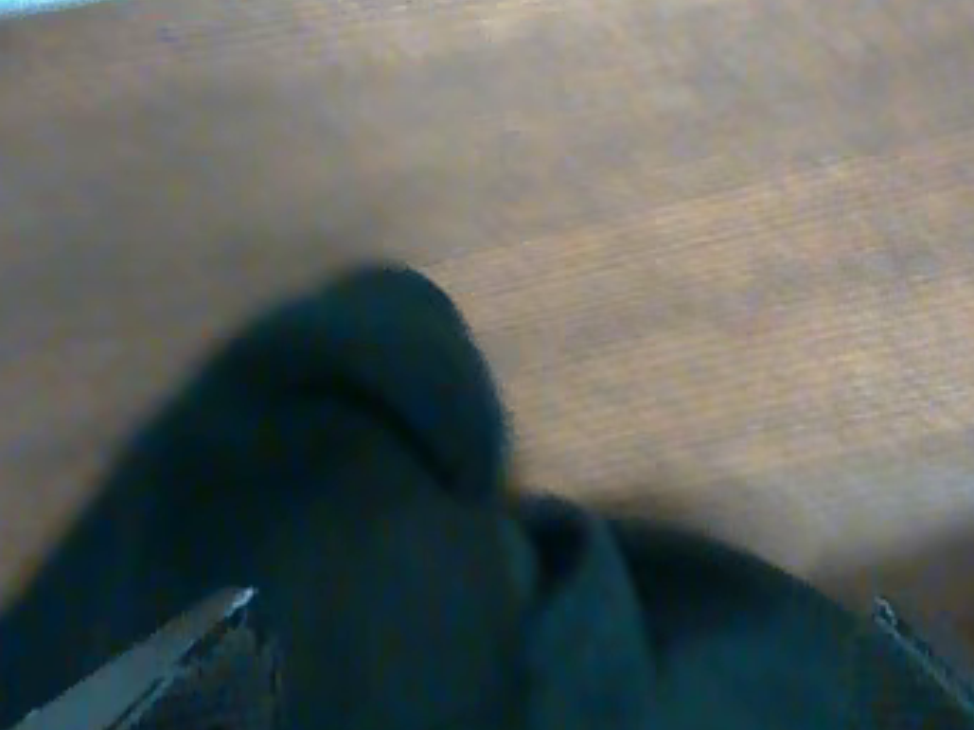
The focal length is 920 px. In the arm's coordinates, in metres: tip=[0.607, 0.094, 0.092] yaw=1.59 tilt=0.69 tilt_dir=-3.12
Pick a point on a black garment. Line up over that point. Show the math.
Black garment: pixel (555, 660)
Spot straight below the gripper: (559, 600)
Offset right in the picture ≈ -0.001 m
Offset up in the picture ≈ -0.011 m
Picture right, in the arm's axes = (cos(yaw), sin(yaw)) = (cos(1.59), sin(1.59)) = (-0.019, 1.000)
Picture up, in the arm's axes = (-sin(yaw), cos(yaw)) = (-1.000, -0.019)
Move = offset right × picture right + offset up × picture up = -0.001 × (-0.019, 1.000) + (-0.011) × (-1.000, -0.019) = (0.011, -0.001) m
New position = tip + move = (0.607, 0.094) + (0.011, -0.001) = (0.618, 0.093) m
Length of the move = √(0.011² + (-0.001)²) = 0.011 m
Lined up already (within 0.02 m)? 0.011 < 0.02, so yes
